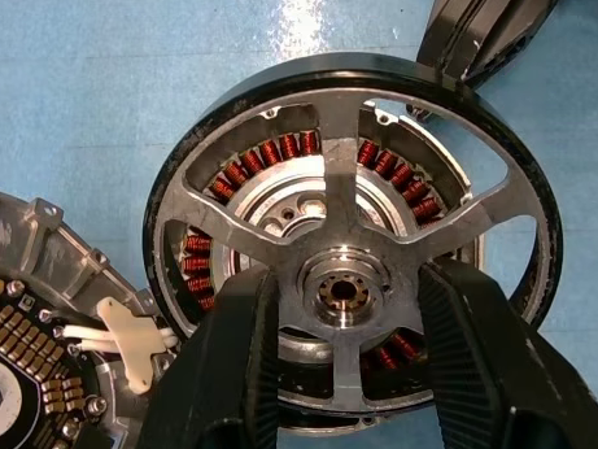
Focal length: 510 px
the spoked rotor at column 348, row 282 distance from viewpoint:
100 mm
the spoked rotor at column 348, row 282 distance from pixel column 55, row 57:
154 mm
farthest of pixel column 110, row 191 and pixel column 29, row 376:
Pixel column 110, row 191
